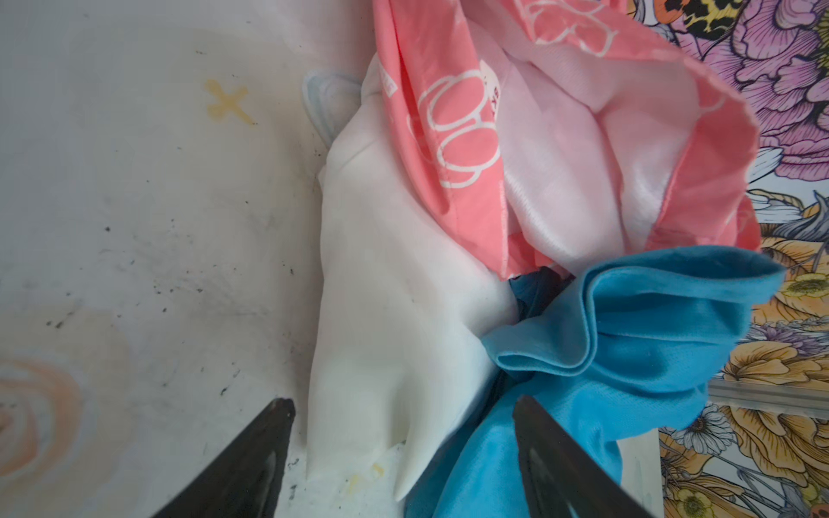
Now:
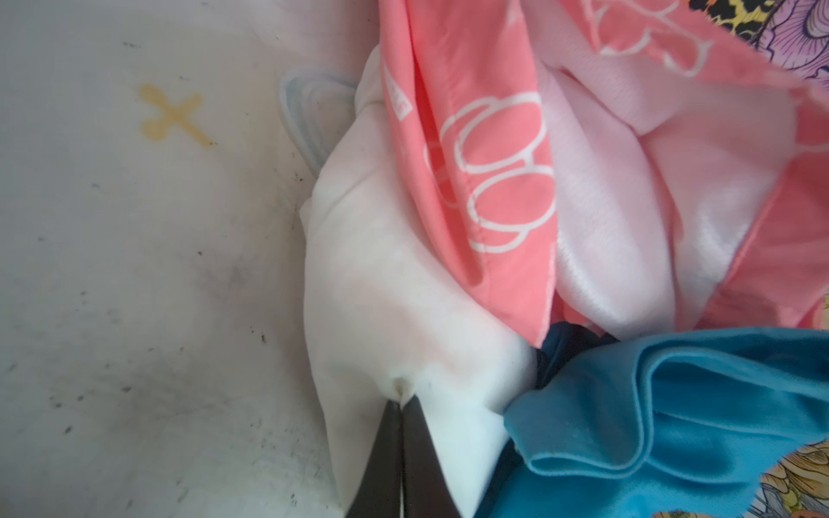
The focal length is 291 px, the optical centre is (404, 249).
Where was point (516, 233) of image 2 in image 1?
[472, 173]
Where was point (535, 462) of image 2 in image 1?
[501, 359]
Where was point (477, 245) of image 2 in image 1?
[444, 183]
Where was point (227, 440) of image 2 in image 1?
[266, 340]
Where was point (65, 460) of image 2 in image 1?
[163, 330]
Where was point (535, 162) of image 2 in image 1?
[482, 120]
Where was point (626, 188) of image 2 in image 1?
[579, 152]
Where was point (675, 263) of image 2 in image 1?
[621, 211]
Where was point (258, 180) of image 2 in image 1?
[287, 152]
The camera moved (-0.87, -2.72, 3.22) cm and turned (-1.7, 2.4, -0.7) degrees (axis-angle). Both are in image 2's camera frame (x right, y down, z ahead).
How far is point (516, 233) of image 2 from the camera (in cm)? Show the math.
In image 1: (472, 173)
Lens distortion: small
Corrected for the turn = (472, 173) rotated by (1.7, -2.4, 0.7) degrees = (461, 165)
Shift in y = 165 - 233 = -68 px
Pixels from centre = 165 - 249 = -84 px
Depth = (focal length × move down - pixels from centre × move ahead) / shift = (291 × (-2.72) - (-84) × 3.22) / (-68) = (-791.52 - (-270.48)) / (-68) = -521.04 / (-68) = 7.7 cm
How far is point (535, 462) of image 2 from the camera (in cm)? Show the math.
In image 1: (501, 359)
Lens distortion: small, but non-square pixels can throw off triangulation
Estimated depth ≈ 10.4 cm
